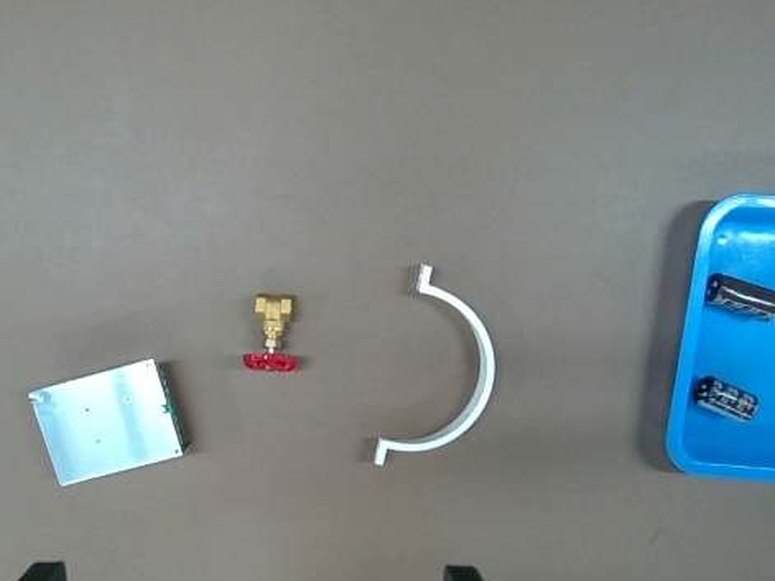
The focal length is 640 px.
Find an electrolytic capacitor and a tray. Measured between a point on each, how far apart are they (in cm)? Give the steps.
Electrolytic capacitor: at (741, 295), depth ≈ 57.7 cm
Tray: at (756, 237), depth ≈ 59.5 cm
Gap across the image ≈ 6.2 cm
Depth gap = 59.5 − 57.7 = 1.8 cm
Total distance = √(gap across the image² + depth gap²) = √(6.2² + 1.8²) = 6.5 cm
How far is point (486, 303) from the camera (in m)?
0.620
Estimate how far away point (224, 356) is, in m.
0.640
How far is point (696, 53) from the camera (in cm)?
57.7
